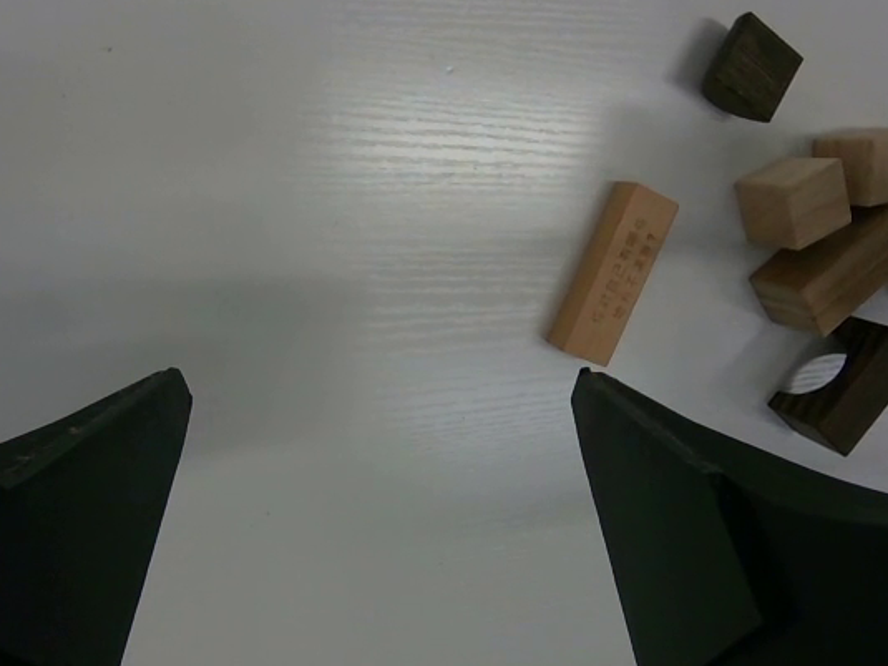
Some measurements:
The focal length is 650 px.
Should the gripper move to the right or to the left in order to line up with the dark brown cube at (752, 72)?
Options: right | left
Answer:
right
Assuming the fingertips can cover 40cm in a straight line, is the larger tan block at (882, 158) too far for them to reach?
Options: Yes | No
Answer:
No
